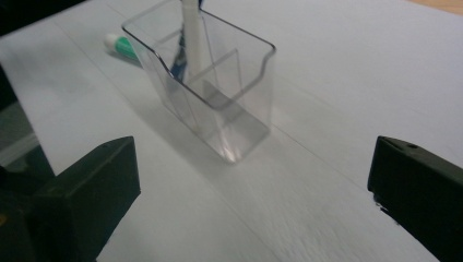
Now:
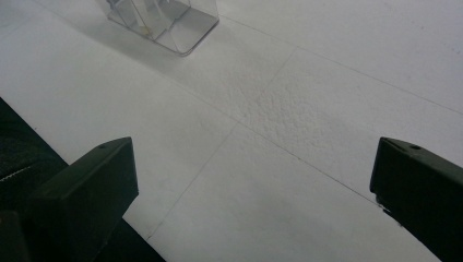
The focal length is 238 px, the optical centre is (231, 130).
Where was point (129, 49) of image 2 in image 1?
[178, 143]
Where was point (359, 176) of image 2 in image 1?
out of view
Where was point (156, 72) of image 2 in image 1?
[201, 177]
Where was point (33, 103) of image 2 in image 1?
hidden
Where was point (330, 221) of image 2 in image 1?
out of view
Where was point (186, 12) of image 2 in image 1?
[239, 114]
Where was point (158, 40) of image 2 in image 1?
[207, 141]
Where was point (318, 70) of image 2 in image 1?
[371, 216]
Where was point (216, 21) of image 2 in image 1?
[268, 130]
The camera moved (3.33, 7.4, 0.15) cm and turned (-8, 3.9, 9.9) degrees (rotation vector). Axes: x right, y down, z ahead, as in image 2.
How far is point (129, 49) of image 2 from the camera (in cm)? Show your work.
Same point in image 1: (178, 143)
Lens distortion: small
Corrected for the turn = (178, 143) rotated by (8, -3.9, -9.9) degrees = (161, 120)
Parallax in y = 120 - 49 = 71 px
Pixels from centre = 120 - 130 = -10 px
Depth = (focal length × move down - pixels from centre × move ahead) / parallax = (238 × 7.4 - (-10) × 0.15) / 71 = (1761.2 - (-1.5)) / 71 = 1762.7 / 71 = 24.8 cm
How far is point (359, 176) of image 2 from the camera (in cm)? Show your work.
Same point in image 1: out of view, so can't triangulate
Estimated depth ≈ 16.2 cm
